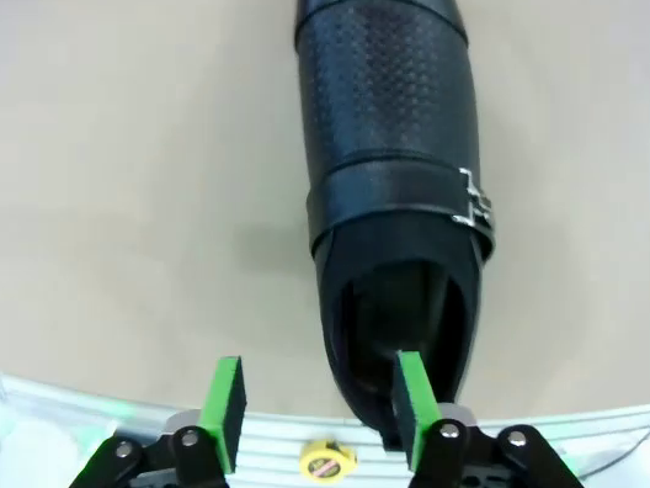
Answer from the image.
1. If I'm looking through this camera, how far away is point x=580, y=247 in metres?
about 0.258 metres
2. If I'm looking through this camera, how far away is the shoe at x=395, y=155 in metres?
about 0.166 metres
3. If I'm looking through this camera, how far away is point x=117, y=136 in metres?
about 0.237 metres
